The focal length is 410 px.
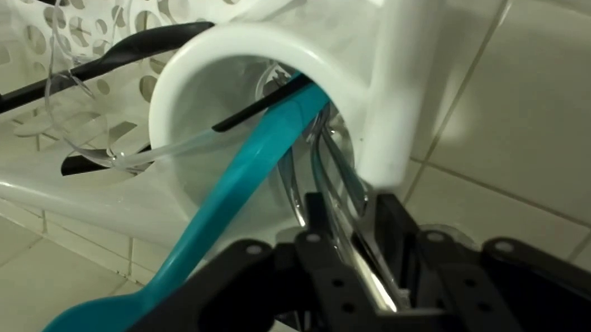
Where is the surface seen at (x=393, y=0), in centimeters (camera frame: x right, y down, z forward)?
(3.4, -5.7, 14.3)

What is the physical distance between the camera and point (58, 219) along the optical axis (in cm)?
43.9

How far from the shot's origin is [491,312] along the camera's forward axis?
8.8 cm

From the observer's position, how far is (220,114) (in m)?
0.228

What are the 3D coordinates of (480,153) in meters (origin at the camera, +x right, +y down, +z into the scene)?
(0.116, -0.008, 0.263)

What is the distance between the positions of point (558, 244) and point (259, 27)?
0.238m

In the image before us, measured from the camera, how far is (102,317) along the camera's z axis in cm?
19.8

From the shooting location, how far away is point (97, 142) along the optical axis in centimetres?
27.8

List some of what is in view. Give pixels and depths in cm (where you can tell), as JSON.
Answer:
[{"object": "teal slotted utensil", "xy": [238, 184], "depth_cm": 20.5}, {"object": "clear stemmed glass", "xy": [54, 78]}, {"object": "whitish cutlery holder", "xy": [255, 35], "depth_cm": 16.7}, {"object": "shorter metal handle", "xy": [290, 175], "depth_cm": 22.4}, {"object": "shiny metal utensil", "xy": [375, 290]}]

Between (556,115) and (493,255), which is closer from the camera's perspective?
(493,255)

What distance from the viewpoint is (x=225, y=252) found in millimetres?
118

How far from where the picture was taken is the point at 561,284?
0.104 metres

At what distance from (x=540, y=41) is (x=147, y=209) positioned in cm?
23.7

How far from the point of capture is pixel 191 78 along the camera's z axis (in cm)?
18.7

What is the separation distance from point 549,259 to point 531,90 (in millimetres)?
153

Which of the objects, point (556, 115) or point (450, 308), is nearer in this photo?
point (450, 308)

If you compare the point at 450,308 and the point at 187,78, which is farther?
the point at 187,78

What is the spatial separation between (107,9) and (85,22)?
0.024m
